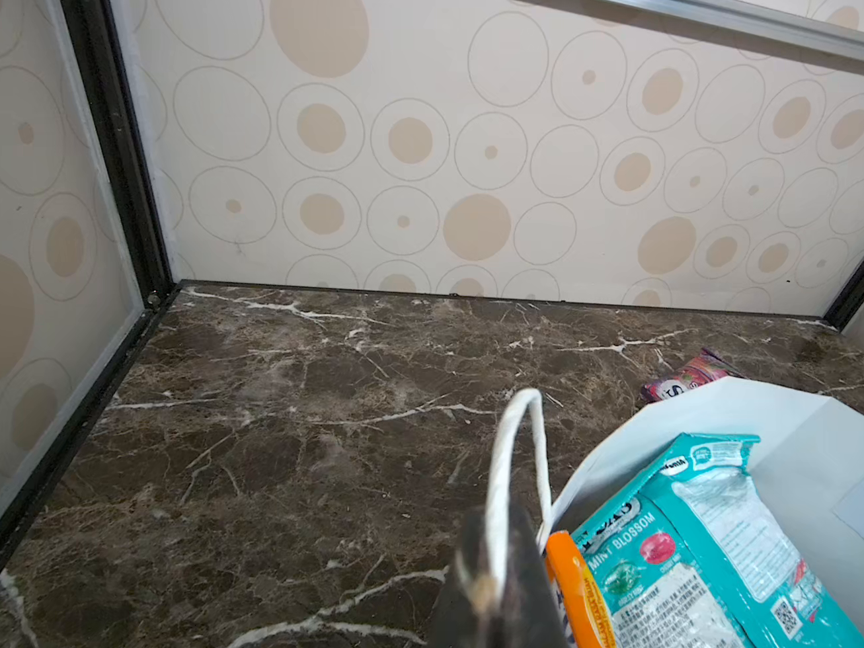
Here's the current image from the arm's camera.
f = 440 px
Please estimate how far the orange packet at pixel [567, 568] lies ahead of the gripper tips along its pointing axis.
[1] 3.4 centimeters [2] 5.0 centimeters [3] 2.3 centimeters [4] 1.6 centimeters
[2]
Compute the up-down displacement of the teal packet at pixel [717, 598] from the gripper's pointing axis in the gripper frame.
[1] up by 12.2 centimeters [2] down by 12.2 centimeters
[2]
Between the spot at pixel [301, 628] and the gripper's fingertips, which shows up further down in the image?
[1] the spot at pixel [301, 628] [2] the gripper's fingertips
[1]
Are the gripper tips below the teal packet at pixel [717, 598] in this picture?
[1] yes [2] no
[2]
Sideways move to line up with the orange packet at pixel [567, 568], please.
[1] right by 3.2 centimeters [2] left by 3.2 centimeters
[1]
